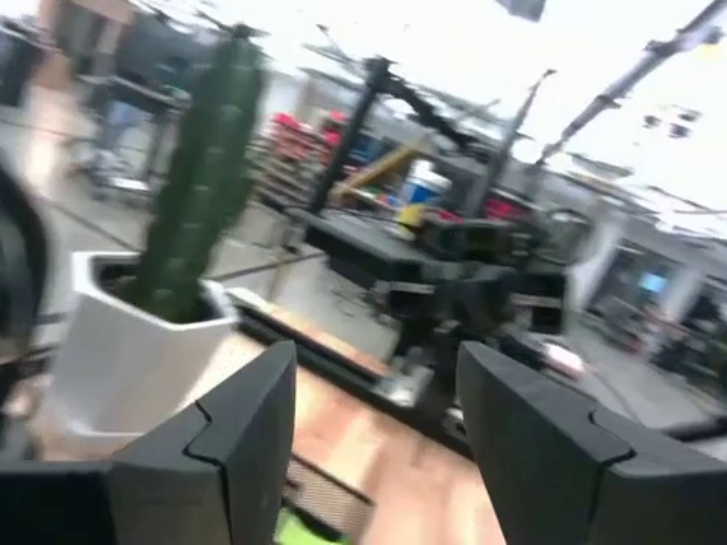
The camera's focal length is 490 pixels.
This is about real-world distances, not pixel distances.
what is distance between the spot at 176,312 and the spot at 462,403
35.5cm

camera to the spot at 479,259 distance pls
51.6cm

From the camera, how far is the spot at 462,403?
10.3cm

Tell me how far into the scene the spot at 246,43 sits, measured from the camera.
34.9cm

